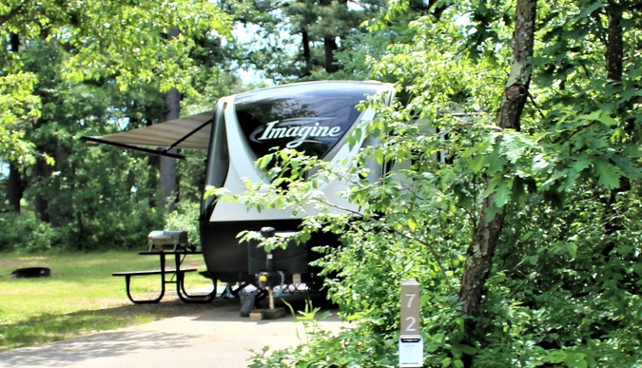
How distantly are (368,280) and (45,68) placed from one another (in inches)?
1302

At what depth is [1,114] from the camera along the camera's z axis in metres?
13.2

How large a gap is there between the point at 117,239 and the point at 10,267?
810cm

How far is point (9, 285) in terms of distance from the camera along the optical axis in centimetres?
1944

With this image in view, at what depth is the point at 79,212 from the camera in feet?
118

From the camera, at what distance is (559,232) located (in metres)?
6.25

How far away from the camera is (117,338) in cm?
1062

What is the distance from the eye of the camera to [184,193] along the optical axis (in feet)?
157

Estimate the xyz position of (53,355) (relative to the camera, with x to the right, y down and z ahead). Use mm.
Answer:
(-2768, 1773, 9395)

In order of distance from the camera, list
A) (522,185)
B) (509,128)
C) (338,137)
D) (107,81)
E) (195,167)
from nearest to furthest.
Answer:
(522,185) → (509,128) → (338,137) → (107,81) → (195,167)

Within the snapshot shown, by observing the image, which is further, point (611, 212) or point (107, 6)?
point (107, 6)

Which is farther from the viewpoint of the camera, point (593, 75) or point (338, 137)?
point (338, 137)

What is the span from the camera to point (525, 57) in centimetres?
574

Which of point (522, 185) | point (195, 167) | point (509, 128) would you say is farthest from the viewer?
point (195, 167)

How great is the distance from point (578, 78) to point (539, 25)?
51 cm

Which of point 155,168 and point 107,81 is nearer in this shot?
point 107,81

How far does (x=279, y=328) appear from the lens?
10896 millimetres

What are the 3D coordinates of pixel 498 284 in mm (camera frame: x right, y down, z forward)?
(1214, 688, 6264)

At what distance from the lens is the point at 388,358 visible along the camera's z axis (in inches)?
224

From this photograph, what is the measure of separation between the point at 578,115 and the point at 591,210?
1518 mm

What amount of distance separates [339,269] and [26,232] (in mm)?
31703

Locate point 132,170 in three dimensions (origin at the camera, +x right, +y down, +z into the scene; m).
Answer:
(-9.09, -0.64, 43.82)

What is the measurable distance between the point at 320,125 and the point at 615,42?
6.47 m
